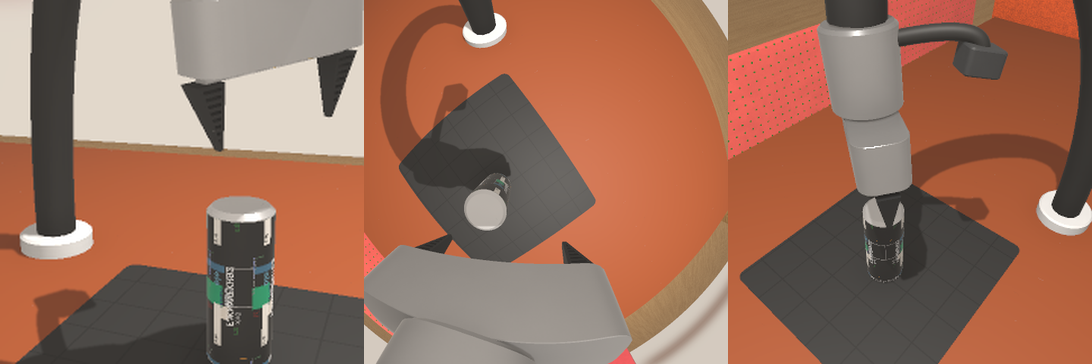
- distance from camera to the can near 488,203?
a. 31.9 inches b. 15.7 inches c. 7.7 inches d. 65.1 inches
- c
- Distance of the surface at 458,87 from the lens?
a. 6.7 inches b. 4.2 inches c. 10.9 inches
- c
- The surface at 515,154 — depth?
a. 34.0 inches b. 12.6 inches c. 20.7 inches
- b
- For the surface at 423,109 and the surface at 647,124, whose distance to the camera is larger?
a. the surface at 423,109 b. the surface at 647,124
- b
